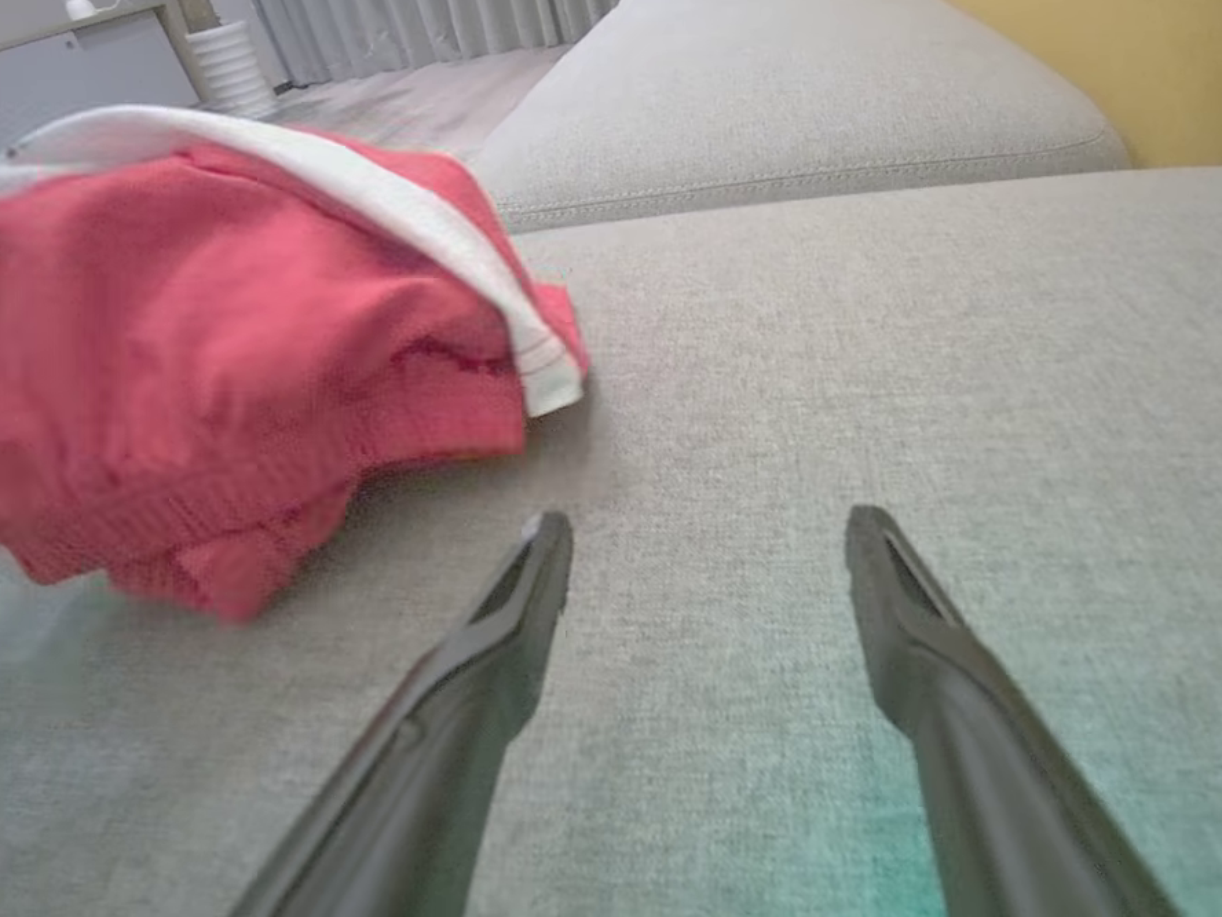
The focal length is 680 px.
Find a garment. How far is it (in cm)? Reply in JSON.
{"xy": [218, 302], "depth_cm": 14.2}
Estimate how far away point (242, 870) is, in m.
0.120
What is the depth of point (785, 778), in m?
0.123
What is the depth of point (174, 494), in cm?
13.8
